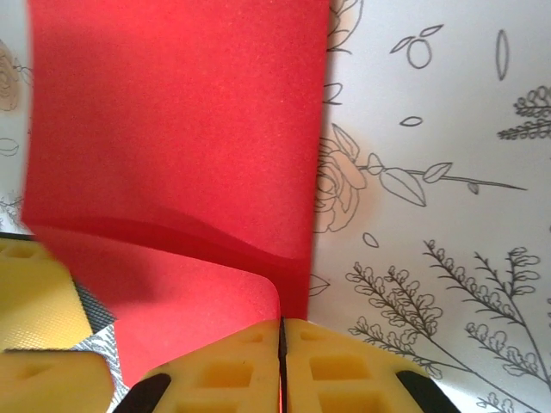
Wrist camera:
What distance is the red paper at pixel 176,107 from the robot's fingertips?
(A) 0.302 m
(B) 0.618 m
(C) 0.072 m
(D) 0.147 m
(C) 0.072 m
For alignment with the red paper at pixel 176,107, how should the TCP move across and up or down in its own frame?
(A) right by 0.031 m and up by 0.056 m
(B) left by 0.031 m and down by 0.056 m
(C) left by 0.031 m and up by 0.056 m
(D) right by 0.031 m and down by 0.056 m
(C) left by 0.031 m and up by 0.056 m
